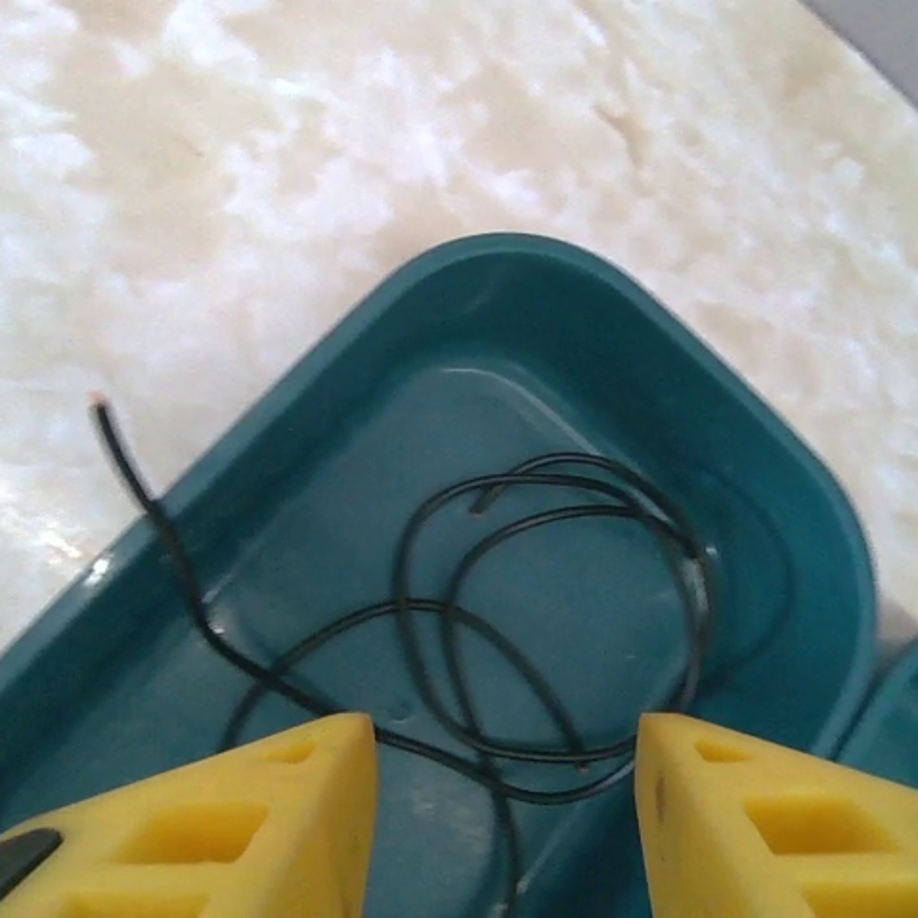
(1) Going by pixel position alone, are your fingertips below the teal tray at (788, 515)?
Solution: Yes.
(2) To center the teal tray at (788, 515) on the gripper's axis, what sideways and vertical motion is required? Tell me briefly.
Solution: Shift 3.3 inches right and 1.4 inches down.
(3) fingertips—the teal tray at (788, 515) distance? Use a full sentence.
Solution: Measured at the fingertips, my distance to the teal tray at (788, 515) is 6.0 inches.
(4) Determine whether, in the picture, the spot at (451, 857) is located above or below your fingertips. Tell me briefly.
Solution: The spot at (451, 857) appears below the fingertips in the picture.
